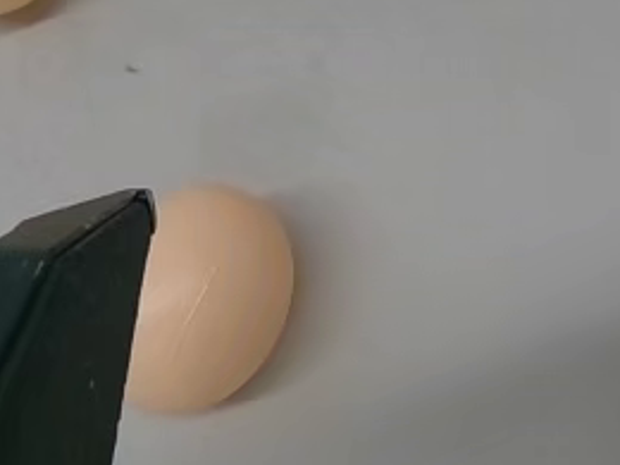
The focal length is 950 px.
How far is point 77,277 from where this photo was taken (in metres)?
0.08

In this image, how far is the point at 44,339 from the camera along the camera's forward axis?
0.237 ft

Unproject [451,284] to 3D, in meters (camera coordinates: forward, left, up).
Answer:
(0.197, -0.030, -0.011)

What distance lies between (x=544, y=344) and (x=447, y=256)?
0.03 m

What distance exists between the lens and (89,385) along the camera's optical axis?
83 mm

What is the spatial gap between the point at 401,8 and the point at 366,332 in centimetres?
8.0

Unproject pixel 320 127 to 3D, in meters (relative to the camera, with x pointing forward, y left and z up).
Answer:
(0.220, -0.003, 0.025)

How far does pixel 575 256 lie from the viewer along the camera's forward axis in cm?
19.0

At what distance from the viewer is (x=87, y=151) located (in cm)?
23.7

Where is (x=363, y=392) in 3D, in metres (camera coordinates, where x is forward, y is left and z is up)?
(0.195, -0.011, -0.033)

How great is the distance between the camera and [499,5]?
21.7 cm

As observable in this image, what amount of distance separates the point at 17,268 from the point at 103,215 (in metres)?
0.02

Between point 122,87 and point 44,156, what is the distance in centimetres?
2.6

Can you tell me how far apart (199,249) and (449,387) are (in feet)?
0.19

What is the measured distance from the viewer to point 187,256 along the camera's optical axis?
18.1cm

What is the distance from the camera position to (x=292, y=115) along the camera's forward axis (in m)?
0.22

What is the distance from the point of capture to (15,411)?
68 millimetres
